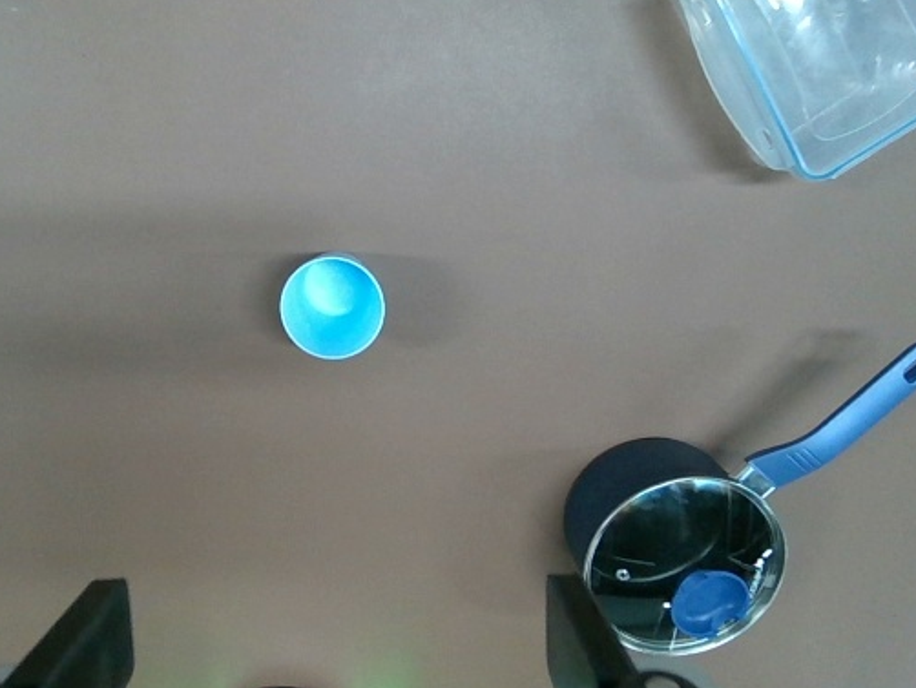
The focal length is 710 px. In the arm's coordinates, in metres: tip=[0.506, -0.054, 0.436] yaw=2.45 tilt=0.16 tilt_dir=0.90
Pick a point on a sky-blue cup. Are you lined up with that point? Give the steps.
Sky-blue cup: at (333, 307)
Spot straight below the gripper: (367, 256)
Gap right in the picture ≈ -0.029 m
Gap up in the picture ≈ -0.041 m
Picture right, in the arm's axes = (cos(yaw), sin(yaw)) = (cos(2.45), sin(2.45)) = (-0.770, 0.638)
Picture up, in the arm's axes = (-sin(yaw), cos(yaw)) = (-0.638, -0.770)
Move = gap right × picture right + gap up × picture up = -0.029 × (-0.770, 0.638) + (-0.041) × (-0.638, -0.770) = (0.048, 0.013) m
Target = tip + move = (0.506, -0.054) + (0.048, 0.013) = (0.554, -0.041) m
Distance to move = √(0.048² + 0.013²) = 0.050 m
Lined up (within 0.02 m)? 0.050 ≥ 0.02, so no
